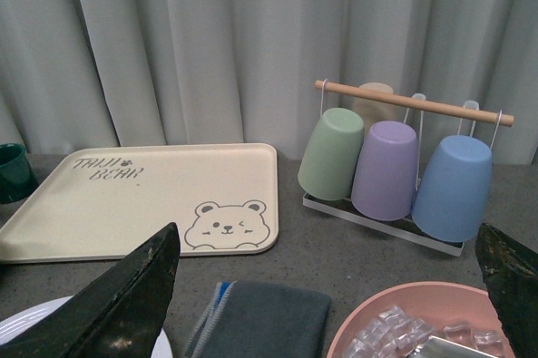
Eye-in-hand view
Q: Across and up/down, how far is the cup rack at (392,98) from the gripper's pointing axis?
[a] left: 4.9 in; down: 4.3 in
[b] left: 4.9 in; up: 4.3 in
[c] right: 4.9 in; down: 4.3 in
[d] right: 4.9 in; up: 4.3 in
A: [c]
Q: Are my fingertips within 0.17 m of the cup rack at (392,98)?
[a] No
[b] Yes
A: [a]
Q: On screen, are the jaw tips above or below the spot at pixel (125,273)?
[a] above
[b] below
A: [a]
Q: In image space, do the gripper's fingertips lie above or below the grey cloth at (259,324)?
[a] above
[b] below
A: [a]
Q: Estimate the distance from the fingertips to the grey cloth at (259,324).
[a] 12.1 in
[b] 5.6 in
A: [a]
